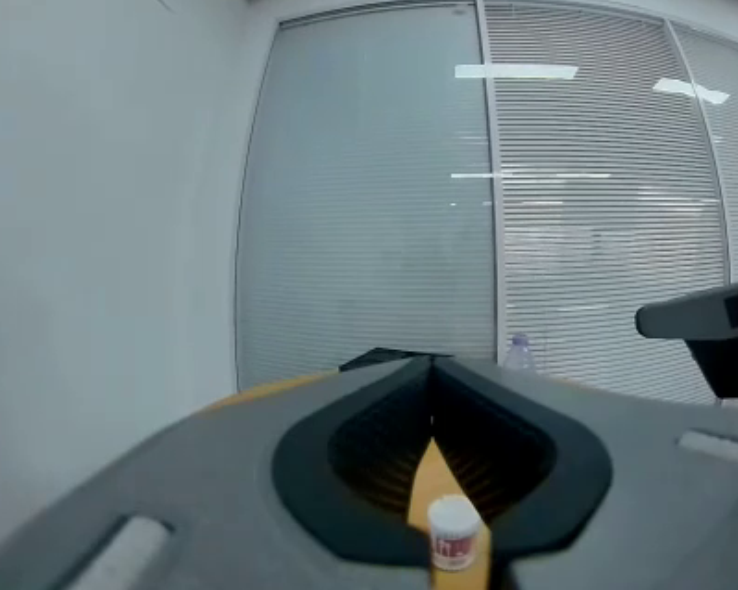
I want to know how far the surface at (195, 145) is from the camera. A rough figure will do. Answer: Around 1.08 meters.
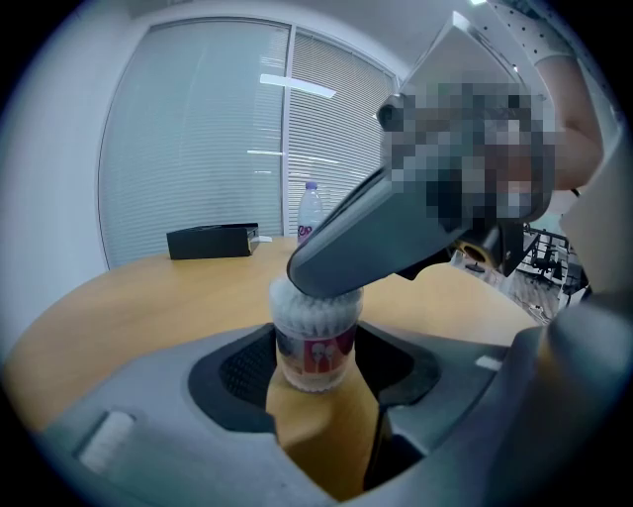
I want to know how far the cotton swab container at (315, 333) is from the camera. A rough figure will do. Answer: Around 0.06 meters.
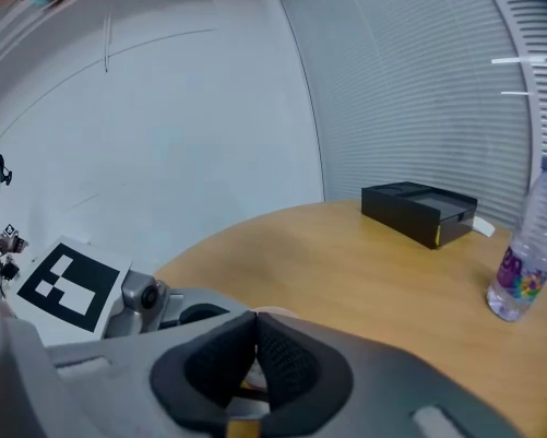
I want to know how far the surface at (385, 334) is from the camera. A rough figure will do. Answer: Around 0.14 meters.
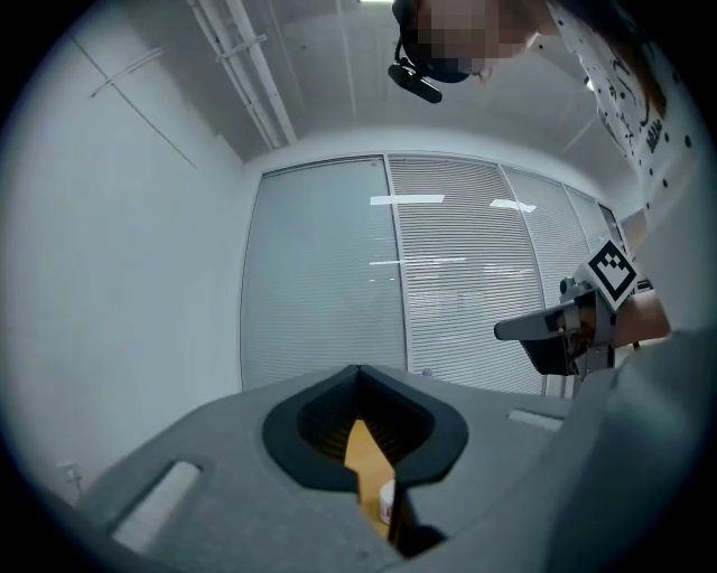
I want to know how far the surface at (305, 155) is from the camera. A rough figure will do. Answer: Around 1.28 meters.
